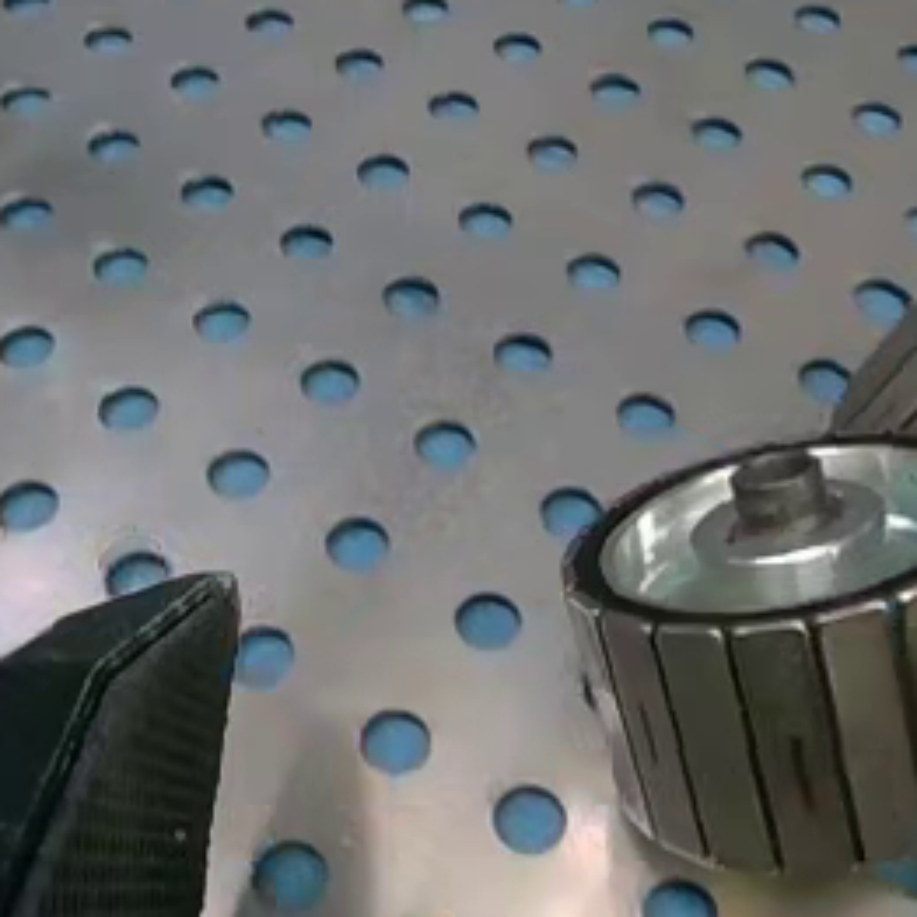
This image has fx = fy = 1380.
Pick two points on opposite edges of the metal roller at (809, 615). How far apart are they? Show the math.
Real span ≈ 3.1 cm
Opposite edges: (782, 445), (849, 867)
Span in pixels = √((849 − 782)² + (867 − 445)²) = 427 px
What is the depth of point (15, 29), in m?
0.184
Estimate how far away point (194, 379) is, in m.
0.149
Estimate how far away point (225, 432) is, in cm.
14.5
